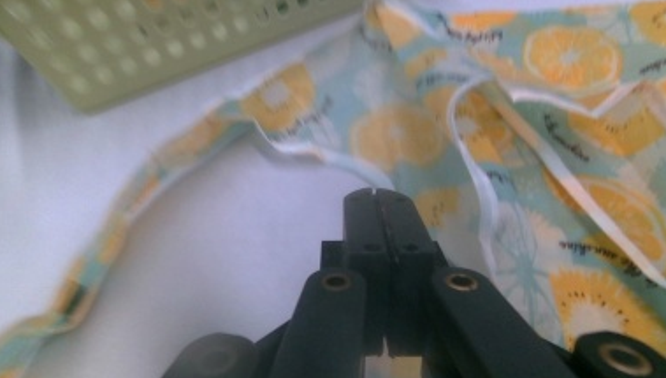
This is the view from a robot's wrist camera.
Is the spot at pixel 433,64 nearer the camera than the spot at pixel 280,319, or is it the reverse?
The spot at pixel 280,319.

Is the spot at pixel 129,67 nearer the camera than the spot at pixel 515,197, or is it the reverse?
The spot at pixel 515,197.

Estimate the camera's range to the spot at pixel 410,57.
Roughly 225mm.

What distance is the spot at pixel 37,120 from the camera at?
Roughly 255mm.

